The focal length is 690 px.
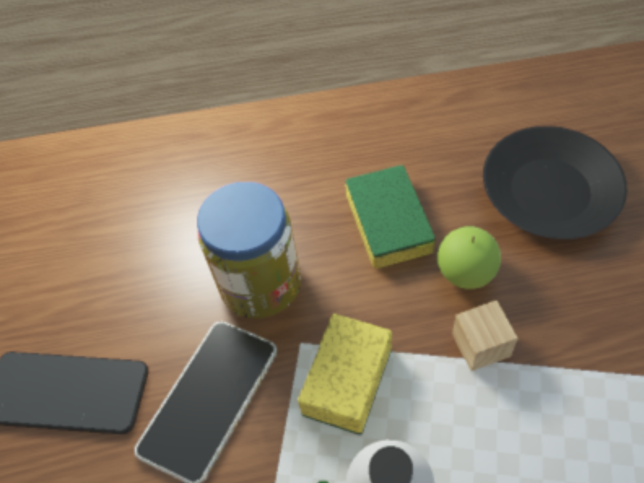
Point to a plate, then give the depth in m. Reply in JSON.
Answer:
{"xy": [555, 182], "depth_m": 0.752}

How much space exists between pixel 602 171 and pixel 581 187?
0.097 ft

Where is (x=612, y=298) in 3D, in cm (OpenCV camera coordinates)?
(29.0, 5.7, 67.6)

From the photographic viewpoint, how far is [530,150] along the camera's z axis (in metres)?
0.773

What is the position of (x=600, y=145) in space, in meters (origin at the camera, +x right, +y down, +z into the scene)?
(0.310, -0.107, 0.753)

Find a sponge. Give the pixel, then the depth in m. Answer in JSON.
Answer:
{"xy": [345, 374], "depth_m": 0.613}

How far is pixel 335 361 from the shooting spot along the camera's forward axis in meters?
0.621

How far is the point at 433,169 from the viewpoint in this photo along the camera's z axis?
0.779m

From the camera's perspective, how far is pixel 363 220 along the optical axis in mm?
714

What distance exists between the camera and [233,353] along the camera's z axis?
0.666 m

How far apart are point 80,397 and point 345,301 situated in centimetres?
26.2

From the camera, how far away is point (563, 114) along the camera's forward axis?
811 mm

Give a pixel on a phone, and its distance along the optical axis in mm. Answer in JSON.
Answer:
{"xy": [65, 392], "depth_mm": 658}

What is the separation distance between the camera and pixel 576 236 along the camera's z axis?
0.692 meters

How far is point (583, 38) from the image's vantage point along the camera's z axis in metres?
1.962
